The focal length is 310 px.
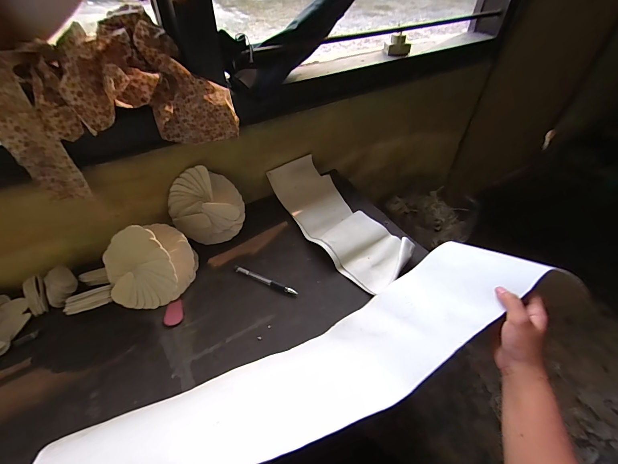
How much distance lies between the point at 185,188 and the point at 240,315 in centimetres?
26.6

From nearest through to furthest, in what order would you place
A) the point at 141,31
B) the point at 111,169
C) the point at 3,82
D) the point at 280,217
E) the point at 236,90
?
the point at 3,82, the point at 141,31, the point at 111,169, the point at 236,90, the point at 280,217

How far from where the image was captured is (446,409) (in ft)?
2.649

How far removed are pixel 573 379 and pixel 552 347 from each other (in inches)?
3.56

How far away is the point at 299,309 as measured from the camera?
0.521 metres

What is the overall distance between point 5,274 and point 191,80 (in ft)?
1.483

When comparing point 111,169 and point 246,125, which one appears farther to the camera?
point 246,125

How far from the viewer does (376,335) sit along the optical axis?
445 millimetres

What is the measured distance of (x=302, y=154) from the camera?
72.2cm

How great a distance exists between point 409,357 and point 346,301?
0.155 m

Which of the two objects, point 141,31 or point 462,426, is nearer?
point 141,31

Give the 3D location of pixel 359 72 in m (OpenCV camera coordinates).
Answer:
(0.111, -0.354, 0.680)

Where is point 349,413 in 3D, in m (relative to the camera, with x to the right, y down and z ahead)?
(0.049, 0.217, 0.367)

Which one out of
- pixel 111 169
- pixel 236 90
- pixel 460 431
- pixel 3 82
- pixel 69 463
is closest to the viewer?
pixel 69 463

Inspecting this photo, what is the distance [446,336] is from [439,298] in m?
0.070

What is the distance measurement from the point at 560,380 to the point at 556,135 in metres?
1.228

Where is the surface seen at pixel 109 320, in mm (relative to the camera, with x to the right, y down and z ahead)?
(-324, 145, 499)

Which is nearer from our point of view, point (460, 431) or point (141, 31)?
point (141, 31)

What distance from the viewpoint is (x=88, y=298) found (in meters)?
0.508

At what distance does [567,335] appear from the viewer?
1001 millimetres

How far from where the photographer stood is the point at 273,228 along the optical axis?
65.2 cm

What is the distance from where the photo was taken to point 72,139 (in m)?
0.427

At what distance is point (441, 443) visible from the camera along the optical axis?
760 millimetres
